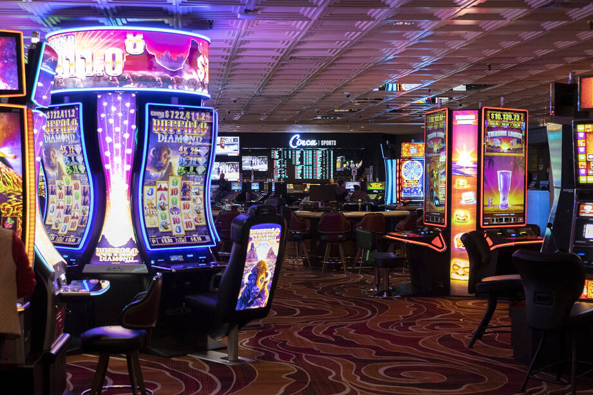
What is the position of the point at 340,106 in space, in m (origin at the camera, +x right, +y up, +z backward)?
(0.97, 2.00, -15.41)

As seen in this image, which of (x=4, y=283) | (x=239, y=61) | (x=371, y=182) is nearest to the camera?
(x=4, y=283)

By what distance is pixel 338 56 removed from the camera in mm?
9502

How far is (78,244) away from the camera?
18.6ft

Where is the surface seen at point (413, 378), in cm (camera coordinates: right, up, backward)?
(81, -126, -485)

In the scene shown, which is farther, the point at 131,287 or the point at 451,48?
the point at 451,48

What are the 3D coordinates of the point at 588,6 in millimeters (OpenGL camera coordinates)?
(2823, 1852, -6920)

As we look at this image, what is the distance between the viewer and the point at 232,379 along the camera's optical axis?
188 inches

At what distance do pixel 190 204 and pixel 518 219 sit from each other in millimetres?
4410

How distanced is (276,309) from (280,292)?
1.16m

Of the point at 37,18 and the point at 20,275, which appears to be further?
the point at 37,18

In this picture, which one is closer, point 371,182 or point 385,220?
point 385,220

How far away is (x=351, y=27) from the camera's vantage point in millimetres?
7735

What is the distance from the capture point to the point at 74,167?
18.9 ft

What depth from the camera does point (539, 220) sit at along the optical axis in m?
13.4

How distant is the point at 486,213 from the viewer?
8232 millimetres

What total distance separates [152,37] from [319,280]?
482 centimetres

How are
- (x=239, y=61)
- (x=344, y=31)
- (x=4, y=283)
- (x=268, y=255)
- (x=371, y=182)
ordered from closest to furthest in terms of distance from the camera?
(x=4, y=283) < (x=268, y=255) < (x=344, y=31) < (x=239, y=61) < (x=371, y=182)

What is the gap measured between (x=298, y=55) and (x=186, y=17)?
241 centimetres

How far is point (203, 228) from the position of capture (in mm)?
5957

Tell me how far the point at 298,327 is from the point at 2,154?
3.61 metres

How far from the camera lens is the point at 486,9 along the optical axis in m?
7.01

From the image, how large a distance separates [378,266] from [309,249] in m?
4.89
